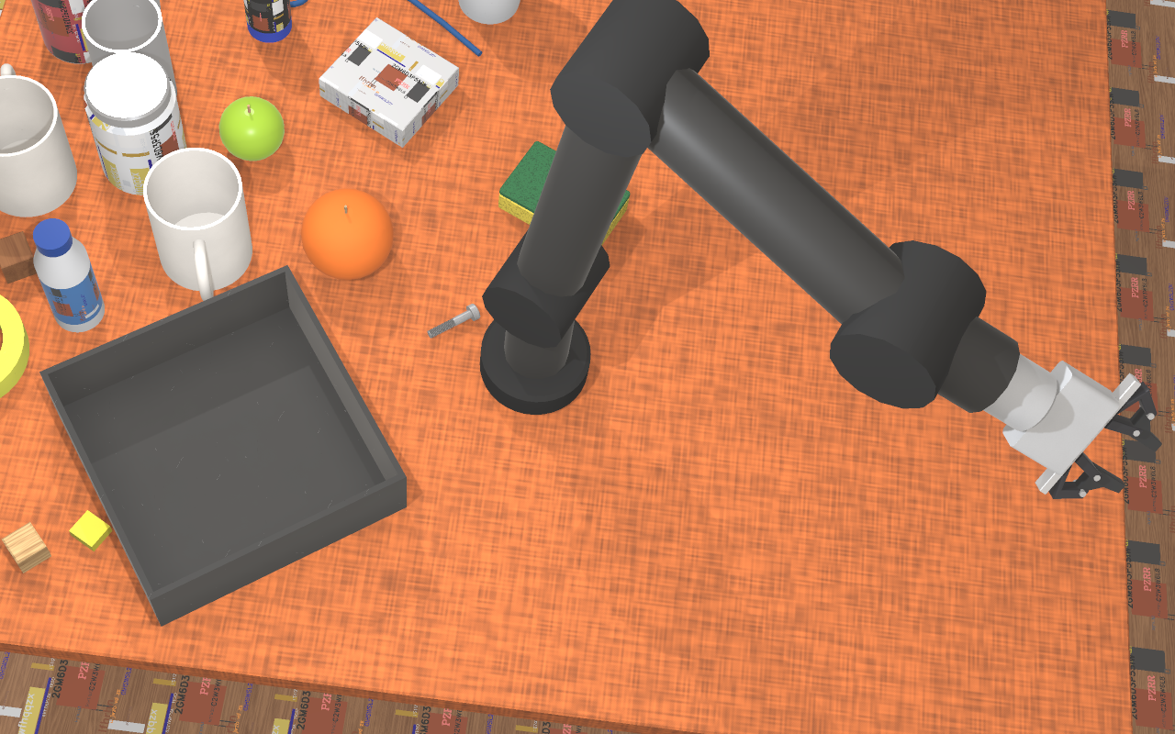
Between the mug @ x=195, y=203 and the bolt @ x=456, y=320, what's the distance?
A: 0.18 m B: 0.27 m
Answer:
B
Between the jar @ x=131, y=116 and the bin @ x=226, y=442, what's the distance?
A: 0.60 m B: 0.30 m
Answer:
B
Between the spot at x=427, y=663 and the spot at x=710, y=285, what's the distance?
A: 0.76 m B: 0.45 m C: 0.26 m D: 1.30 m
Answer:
B
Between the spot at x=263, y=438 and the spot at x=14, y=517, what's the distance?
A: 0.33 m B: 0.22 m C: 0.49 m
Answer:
B
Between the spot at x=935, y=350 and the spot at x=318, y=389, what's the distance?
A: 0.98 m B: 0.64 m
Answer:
B
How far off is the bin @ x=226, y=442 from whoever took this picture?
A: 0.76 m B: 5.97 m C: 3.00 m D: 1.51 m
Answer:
D
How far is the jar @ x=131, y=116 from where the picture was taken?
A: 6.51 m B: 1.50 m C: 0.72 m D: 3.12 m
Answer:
B
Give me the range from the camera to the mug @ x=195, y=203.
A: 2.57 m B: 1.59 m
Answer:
B
